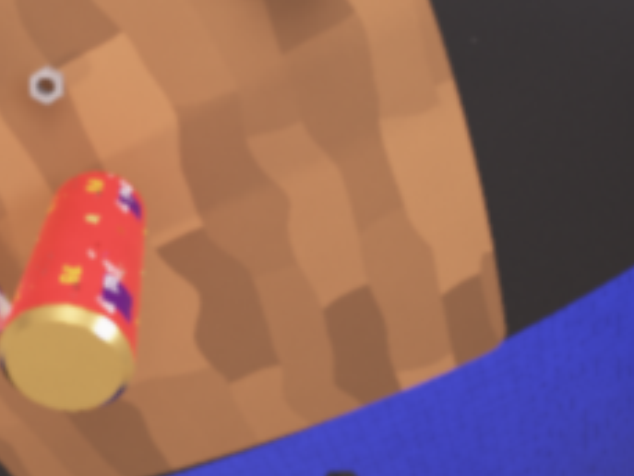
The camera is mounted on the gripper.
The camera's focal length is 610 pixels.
Q: Okay, the nut seen at x=40, y=92 versus point x=541, y=37: which one's closer to the camera?
A: the nut seen at x=40, y=92
Q: For point x=159, y=125 and the can seen at x=78, y=297, which is farther from the camera?
A: point x=159, y=125
Q: Which one is closer up, point x=297, y=397 or point x=214, y=172?
A: point x=214, y=172
